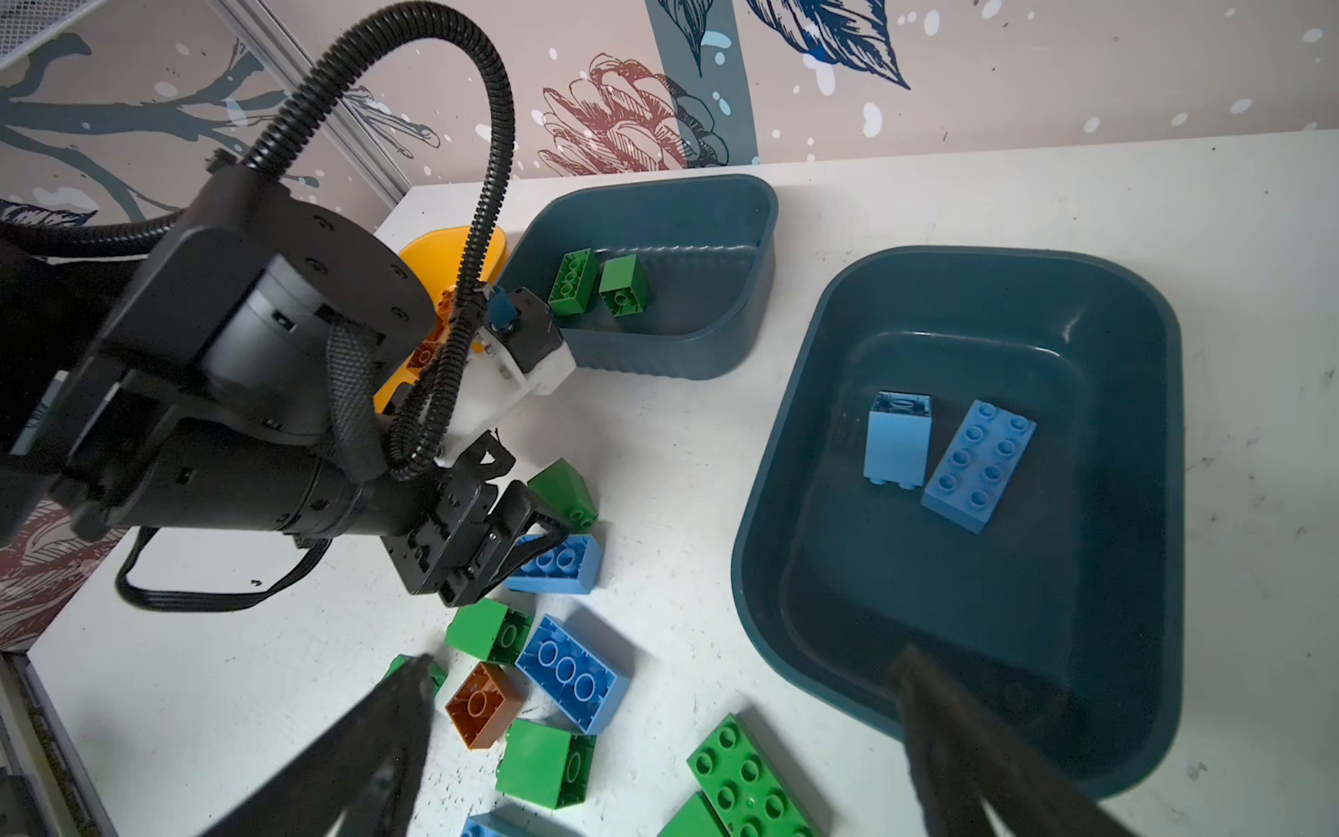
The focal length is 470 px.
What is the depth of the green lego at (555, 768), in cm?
26.2
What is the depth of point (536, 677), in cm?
28.2
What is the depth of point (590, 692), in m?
0.276
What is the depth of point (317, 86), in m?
0.134
